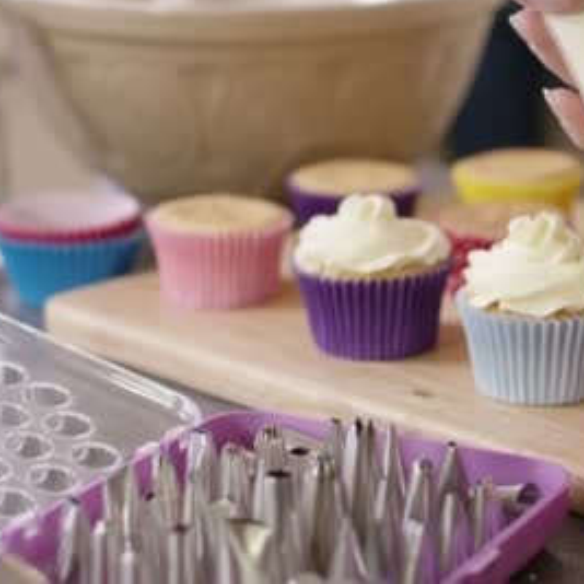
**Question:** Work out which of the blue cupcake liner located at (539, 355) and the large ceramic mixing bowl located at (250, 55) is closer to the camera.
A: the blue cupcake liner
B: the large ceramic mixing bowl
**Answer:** A

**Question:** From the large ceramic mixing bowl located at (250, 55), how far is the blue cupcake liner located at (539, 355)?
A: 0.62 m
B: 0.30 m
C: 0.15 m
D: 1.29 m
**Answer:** B

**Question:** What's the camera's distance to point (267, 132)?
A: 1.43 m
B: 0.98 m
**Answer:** A

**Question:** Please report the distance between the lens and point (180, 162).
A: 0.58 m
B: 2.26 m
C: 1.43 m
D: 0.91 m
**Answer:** C

